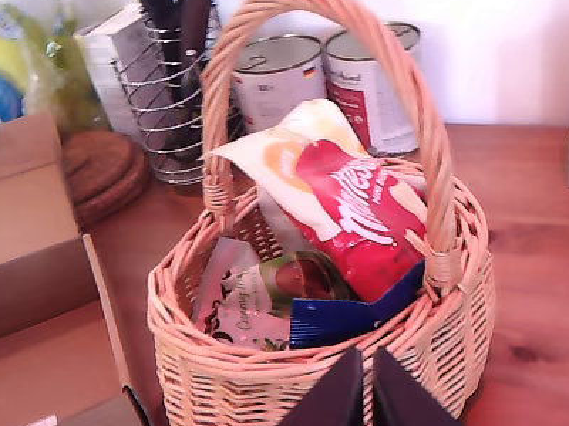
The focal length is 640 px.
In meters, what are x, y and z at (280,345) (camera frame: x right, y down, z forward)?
(-0.002, 0.075, 0.362)

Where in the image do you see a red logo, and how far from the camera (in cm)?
[347,208], 35.0 cm

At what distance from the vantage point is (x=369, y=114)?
65.2 centimetres

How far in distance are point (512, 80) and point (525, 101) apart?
0.093 feet

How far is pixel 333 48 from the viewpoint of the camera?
660 mm

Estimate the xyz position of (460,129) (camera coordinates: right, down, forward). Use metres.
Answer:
(0.198, -0.094, 0.714)

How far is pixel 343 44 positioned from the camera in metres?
0.663

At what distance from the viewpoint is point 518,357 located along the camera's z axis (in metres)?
0.424

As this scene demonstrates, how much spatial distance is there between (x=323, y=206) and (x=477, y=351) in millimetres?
121

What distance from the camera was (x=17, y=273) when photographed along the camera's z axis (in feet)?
1.760

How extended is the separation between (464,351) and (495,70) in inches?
16.55

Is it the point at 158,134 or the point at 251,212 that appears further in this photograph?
the point at 158,134

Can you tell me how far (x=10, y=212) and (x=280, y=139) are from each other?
1.102 ft

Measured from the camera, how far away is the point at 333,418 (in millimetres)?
97

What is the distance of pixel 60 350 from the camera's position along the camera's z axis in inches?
20.69

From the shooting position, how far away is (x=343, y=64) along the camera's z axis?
25.00 inches

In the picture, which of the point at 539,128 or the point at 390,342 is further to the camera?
the point at 539,128

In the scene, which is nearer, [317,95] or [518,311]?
[518,311]
